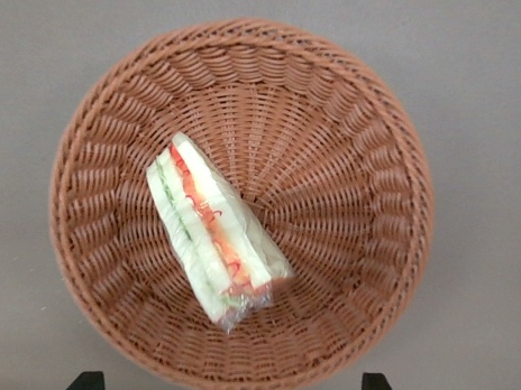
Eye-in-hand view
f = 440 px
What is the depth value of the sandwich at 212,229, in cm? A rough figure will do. Roughly 29cm
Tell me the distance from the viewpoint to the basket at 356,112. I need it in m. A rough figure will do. Roughly 0.33m
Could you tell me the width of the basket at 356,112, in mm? Roughly 289mm
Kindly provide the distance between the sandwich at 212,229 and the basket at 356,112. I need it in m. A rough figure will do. Roughly 0.14m
